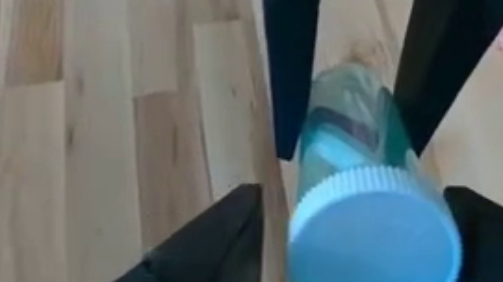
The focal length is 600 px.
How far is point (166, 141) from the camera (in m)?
0.379
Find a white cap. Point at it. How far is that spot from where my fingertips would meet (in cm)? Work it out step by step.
Where the fingertips would meet: pixel (364, 215), depth ≈ 11.0 cm
White cap: pixel (372, 229), depth ≈ 8.7 cm
Forward = object depth - fingertip depth = 8.7 - 11.0 = -2.3 cm
Right of the fingertips ≈ -0.1 cm
Down from the fingertips ≈ -0.2 cm
Straight-line distance = sqrt(forward^2 + right^2 + down^2) = sqrt((-2.3)^2 + (-0.1)^2 + (-0.2)^2) = 2.3 cm
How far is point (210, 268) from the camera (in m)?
0.072
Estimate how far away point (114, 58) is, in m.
0.405
